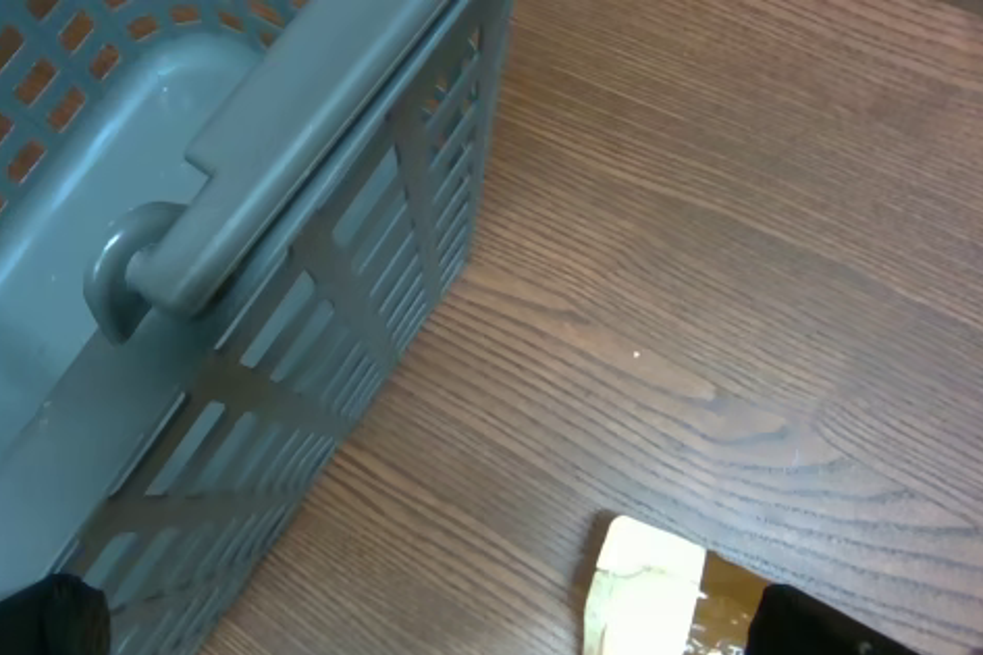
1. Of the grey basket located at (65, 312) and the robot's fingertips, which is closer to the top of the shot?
The grey basket located at (65, 312).
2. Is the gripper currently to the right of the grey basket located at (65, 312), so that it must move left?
Yep.
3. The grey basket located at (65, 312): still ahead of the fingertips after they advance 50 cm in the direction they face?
Nope.
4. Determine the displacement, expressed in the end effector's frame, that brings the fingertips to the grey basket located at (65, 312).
19.8 cm to the left / 6.2 cm down / 28.1 cm forward.
